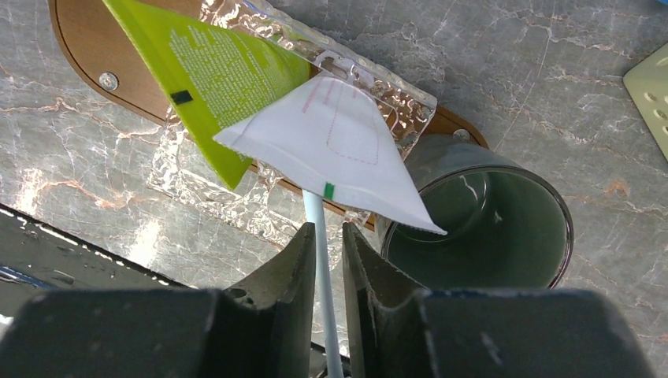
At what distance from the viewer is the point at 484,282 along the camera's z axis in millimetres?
189

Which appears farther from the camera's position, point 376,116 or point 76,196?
point 76,196

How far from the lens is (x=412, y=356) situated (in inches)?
1.48

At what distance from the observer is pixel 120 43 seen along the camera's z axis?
0.688 feet

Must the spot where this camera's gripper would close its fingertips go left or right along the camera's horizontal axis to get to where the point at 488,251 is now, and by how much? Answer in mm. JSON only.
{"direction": "right", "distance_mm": 95}

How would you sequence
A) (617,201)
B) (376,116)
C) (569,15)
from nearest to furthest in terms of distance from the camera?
(376,116), (569,15), (617,201)

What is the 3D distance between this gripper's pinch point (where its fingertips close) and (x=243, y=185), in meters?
0.045

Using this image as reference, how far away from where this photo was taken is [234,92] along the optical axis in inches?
3.67

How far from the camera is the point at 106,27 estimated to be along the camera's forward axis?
20.6 centimetres

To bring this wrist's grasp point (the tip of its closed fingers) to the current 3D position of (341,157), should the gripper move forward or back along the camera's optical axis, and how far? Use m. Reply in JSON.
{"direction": "back", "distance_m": 0.073}

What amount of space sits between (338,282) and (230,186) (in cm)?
23.9

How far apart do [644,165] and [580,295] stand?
31.3cm

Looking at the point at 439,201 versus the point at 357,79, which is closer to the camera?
the point at 357,79

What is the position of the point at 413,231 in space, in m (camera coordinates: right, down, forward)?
(0.058, 0.029, 0.243)

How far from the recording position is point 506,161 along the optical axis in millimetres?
154

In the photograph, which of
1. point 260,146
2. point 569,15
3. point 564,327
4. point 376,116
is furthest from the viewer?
point 569,15

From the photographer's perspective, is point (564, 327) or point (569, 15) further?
point (569, 15)

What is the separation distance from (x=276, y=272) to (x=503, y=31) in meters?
0.228

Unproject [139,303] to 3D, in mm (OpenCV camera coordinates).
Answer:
(-19, 11, 33)

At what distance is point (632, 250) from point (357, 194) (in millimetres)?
337

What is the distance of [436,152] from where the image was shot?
18.0cm

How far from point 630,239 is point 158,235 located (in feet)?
1.313

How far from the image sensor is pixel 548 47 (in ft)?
0.753

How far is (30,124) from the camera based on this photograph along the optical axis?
25.8 centimetres

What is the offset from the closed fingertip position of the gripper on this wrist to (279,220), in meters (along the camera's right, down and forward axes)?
(-0.024, -0.002, 0.017)

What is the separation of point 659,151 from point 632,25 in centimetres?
9.9

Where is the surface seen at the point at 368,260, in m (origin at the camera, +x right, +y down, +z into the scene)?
(0.010, 0.020, 0.097)
